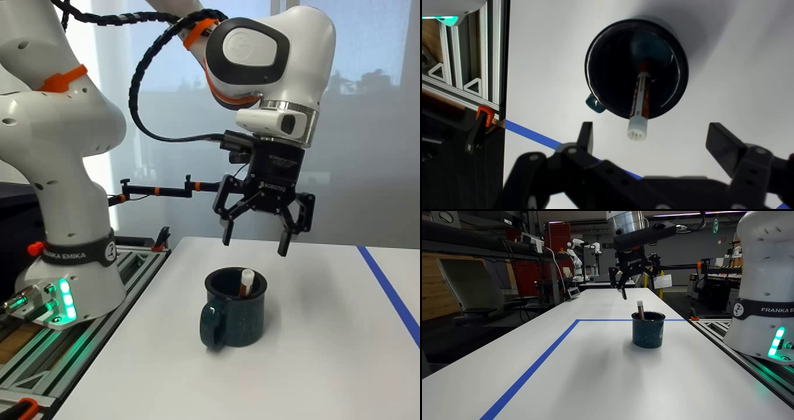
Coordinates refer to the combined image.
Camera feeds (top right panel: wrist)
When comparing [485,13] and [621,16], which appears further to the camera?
[485,13]

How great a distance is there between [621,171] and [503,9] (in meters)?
0.32

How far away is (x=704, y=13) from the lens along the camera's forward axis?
0.815 ft

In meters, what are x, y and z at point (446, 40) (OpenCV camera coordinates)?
(-0.274, -0.109, 0.358)

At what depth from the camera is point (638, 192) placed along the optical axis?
0.08 meters

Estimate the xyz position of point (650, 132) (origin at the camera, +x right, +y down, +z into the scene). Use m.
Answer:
(0.067, 0.043, 0.343)

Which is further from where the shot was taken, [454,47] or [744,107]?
[454,47]

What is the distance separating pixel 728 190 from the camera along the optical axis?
77 millimetres

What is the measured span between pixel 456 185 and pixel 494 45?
248.0 cm

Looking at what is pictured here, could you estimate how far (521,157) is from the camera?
0.354 feet

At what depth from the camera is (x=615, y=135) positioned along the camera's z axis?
1.194 ft

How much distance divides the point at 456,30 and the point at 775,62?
0.46 meters

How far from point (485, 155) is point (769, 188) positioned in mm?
2104

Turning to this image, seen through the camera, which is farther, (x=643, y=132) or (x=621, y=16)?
(x=621, y=16)

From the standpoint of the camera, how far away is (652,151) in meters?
0.36

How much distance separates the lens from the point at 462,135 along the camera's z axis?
5.860ft

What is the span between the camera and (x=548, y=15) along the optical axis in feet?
0.98
